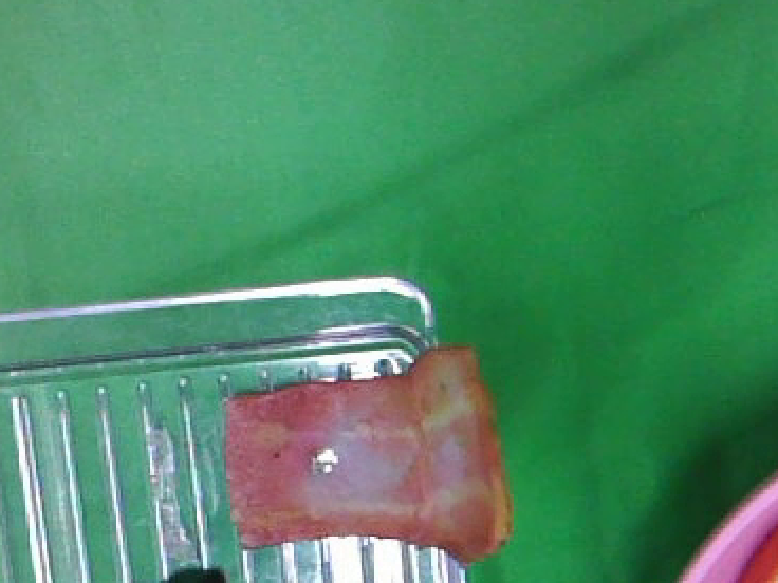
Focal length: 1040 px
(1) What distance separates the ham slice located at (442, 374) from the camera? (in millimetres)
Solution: 218
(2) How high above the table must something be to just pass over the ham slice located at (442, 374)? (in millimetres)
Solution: 81
